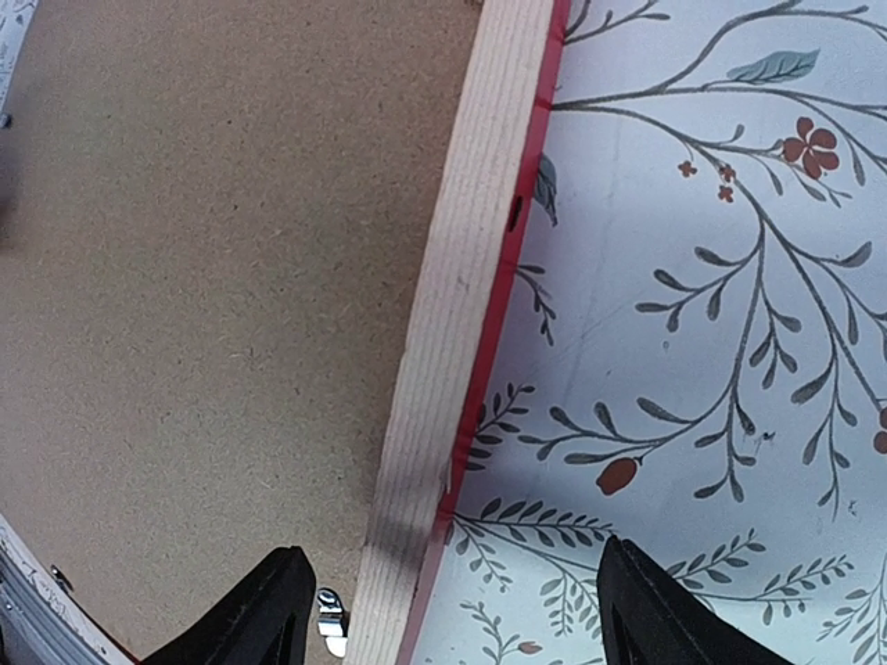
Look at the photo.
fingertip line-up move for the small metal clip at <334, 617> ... 35 mm to the left, then 45 mm down
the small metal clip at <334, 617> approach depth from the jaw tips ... 13 mm
